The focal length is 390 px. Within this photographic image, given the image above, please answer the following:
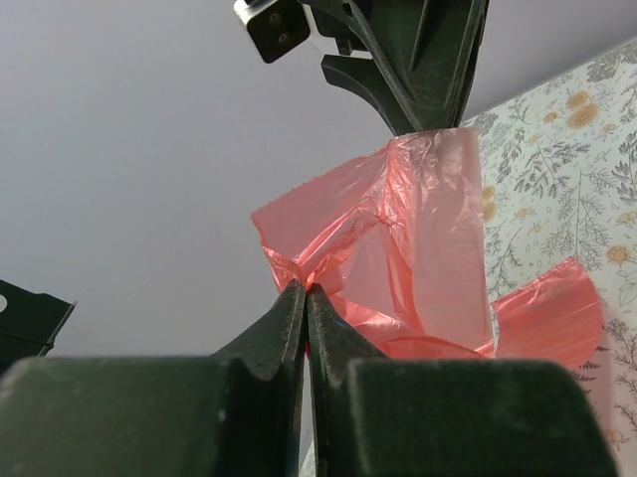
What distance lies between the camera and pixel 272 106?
75.1 centimetres

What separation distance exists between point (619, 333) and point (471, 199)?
12.87 inches

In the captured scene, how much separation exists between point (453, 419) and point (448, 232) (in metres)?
0.14

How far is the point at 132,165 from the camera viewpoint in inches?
24.32

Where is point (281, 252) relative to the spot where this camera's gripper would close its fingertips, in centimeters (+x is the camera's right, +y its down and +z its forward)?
(-1.1, -1.3, 1.5)

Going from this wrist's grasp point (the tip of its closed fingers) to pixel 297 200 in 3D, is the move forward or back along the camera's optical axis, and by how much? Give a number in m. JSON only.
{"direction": "forward", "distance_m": 0.030}

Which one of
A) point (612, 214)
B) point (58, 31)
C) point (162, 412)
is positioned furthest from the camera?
point (58, 31)

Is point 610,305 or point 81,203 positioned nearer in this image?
point 610,305

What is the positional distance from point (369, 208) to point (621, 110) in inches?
20.15

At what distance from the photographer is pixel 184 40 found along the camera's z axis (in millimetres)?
686

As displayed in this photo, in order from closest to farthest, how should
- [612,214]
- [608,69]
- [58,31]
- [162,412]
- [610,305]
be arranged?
[162,412], [610,305], [612,214], [608,69], [58,31]

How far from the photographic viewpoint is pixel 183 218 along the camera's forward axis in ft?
2.11

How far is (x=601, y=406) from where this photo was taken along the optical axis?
351 millimetres

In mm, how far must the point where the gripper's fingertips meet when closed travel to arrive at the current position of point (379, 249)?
37

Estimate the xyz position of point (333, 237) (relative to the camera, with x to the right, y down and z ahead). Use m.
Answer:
(0.010, -0.002, 0.165)

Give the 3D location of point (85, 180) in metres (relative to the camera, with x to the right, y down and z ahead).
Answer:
(-0.340, -0.093, 0.583)

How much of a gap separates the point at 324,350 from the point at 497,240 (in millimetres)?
538

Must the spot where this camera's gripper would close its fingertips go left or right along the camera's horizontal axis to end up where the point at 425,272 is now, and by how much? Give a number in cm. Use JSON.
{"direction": "right", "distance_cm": 4.9}

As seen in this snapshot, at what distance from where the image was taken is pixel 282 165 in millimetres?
741

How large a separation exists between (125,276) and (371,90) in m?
0.49

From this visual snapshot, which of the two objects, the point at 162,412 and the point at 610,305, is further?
the point at 610,305

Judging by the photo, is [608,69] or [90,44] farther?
[90,44]

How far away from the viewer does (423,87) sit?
7.09 inches

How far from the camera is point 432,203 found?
0.535 feet

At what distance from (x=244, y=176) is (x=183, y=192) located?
11.2 centimetres

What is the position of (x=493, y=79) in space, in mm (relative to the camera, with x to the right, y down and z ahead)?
(339, -301, 718)

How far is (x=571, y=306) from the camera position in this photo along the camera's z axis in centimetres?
40.6
